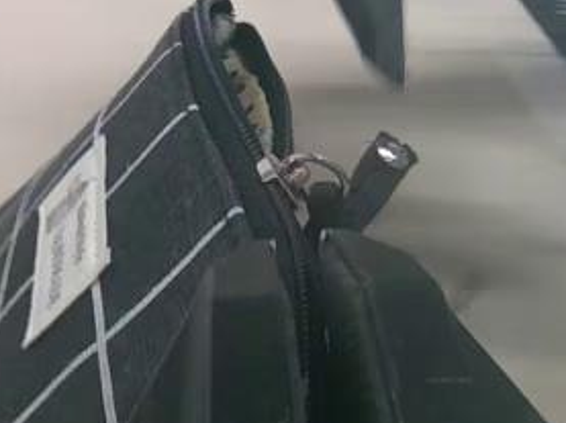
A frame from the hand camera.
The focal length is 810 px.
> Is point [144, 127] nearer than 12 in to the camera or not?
Yes.
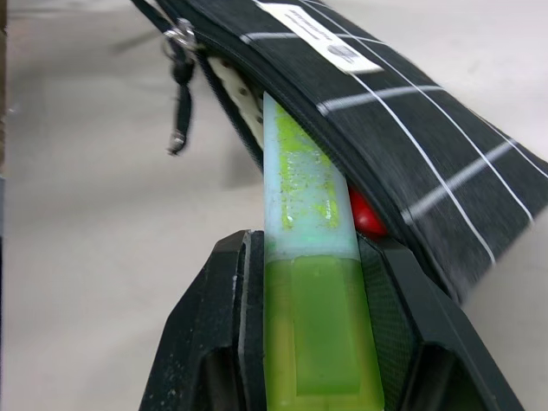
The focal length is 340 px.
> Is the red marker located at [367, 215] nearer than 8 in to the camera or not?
Yes.
